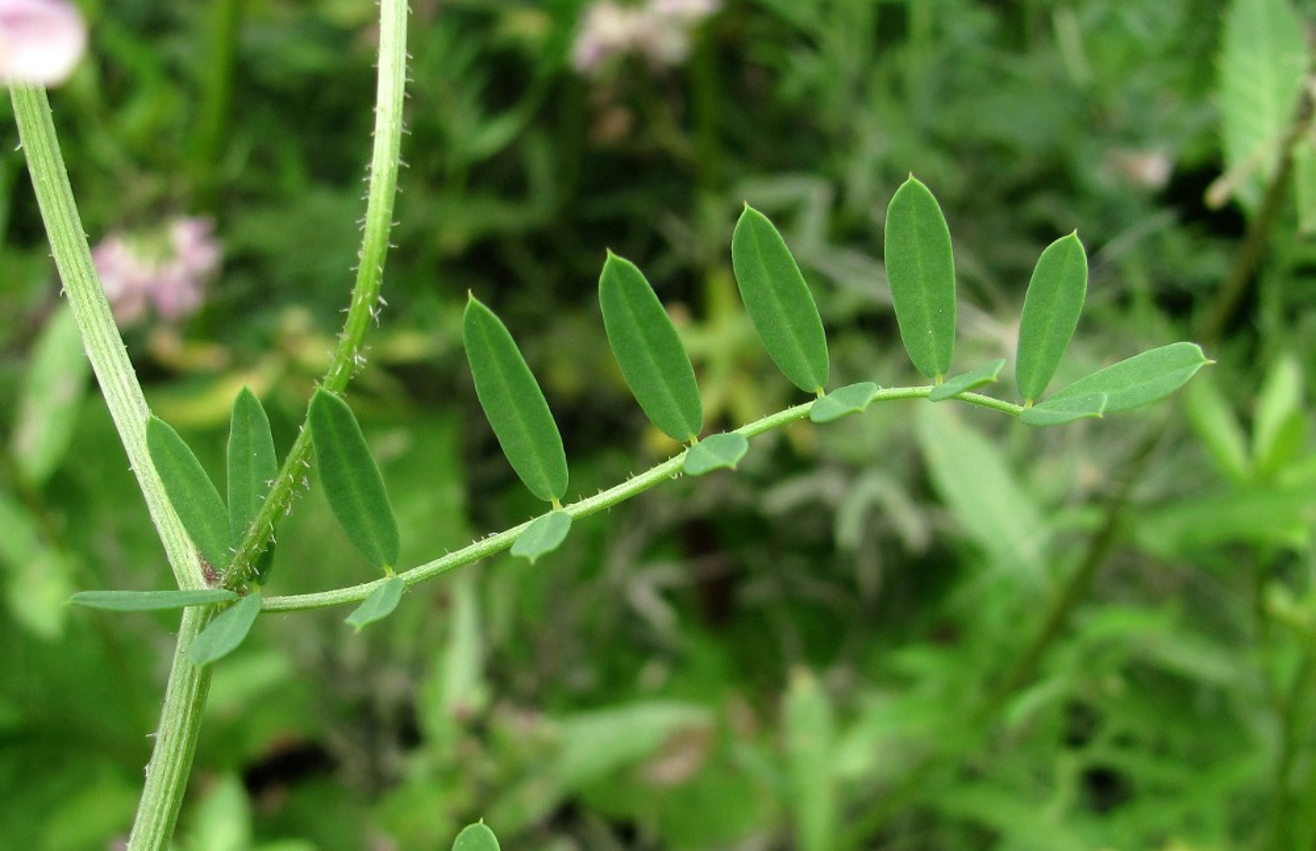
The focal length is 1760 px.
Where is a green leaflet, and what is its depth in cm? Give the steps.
Location: (515, 404)
Endpoints: (470, 299), (554, 501)
Size in the image = √((554 − 470)² + (501 − 299)²) = 219 px
Actual size ≈ 1.7 cm
Distance = focal length × actual size ÷ size in the image = 1760 × 1.7 ÷ 219 = 13.7 cm
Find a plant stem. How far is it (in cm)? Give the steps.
Location: (587, 508)
Endpoints: (266, 608), (1008, 403)
Size in the image = √((1008 − 266)² + (608 − 403)²) = 770 px
Actual size ≈ 5.5 cm
Distance = focal length × actual size ÷ size in the image = 1760 × 5.5 ÷ 770 = 12.6 cm
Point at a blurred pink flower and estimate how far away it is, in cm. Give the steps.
Location: (158, 270)
Endpoints: (104, 287), (219, 249)
Size in the image = √((219 − 104)² + (287 − 249)²) = 121 px
Actual size ≈ 2.4 cm
Distance = focal length × actual size ÷ size in the image = 1760 × 2.4 ÷ 121 = 34.9 cm
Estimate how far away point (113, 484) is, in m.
0.376
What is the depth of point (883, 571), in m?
0.364
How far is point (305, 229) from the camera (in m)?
0.377
